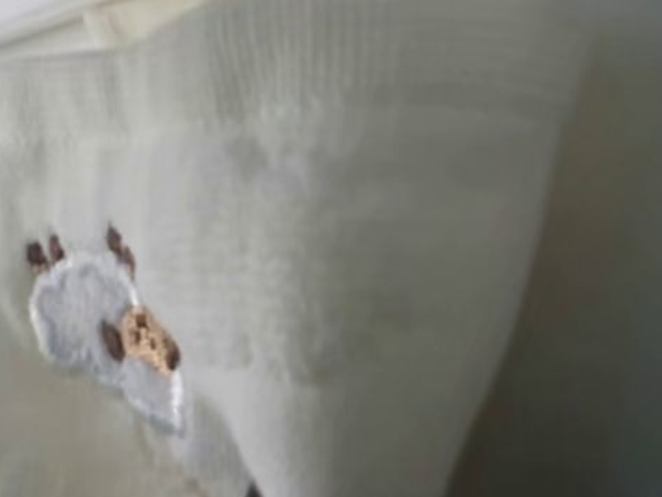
Point [524, 463] is at a depth of 122 mm.
The distance from the camera to point [626, 147] is 104 mm.
From the viewpoint of this photo, point [617, 451] is 110 mm away.
From the lens, point [628, 223] is about 105 mm away.
In camera coordinates, point [661, 278] has a depth of 102 mm.
The range from the camera to point [609, 452] is 111 mm.
The z-distance from the camera to point [661, 206] is 101 mm.
A string stretched from point [524, 463] to point [626, 147] would measure 47 mm.
